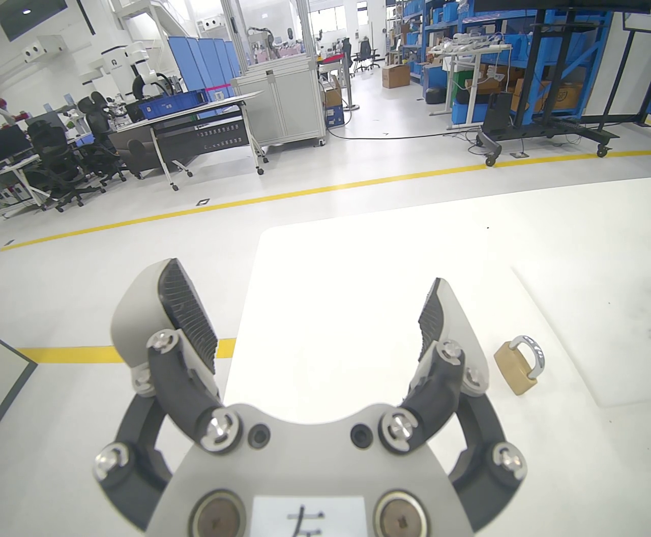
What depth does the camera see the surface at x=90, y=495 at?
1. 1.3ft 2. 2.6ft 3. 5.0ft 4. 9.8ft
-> 2
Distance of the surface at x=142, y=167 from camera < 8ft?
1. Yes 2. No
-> 2
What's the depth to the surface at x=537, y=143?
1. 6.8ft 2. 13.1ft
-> 1
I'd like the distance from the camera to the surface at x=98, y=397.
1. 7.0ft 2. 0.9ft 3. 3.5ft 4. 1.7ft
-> 3
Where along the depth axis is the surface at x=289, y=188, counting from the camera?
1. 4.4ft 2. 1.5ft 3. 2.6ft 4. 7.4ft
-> 4
